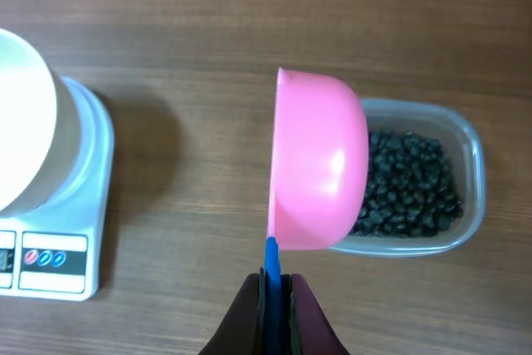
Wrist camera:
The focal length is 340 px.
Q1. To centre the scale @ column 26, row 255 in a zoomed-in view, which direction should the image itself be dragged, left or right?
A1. Right.

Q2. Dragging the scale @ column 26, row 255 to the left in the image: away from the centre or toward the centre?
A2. Away from the centre.

